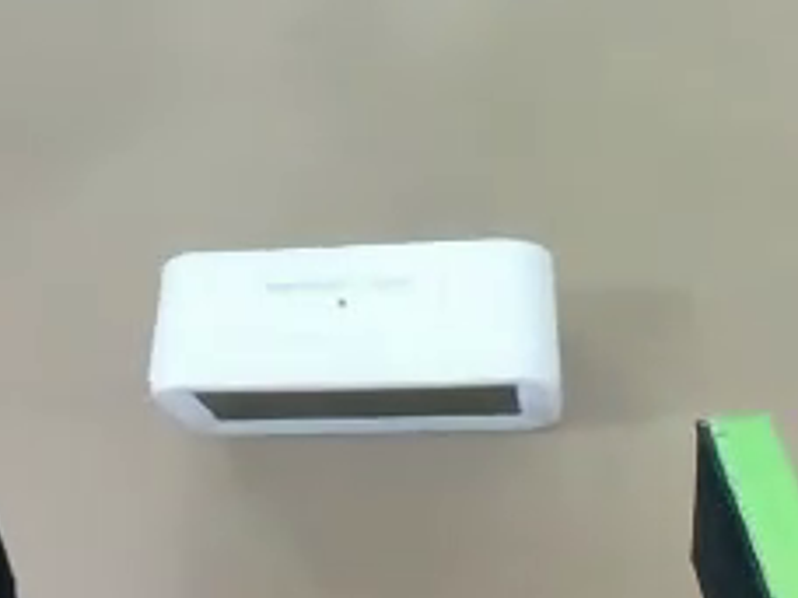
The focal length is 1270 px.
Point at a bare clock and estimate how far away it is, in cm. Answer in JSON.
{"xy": [355, 337], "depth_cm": 40.0}
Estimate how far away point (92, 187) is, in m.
0.524
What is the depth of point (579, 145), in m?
0.492
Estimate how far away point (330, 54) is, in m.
0.531
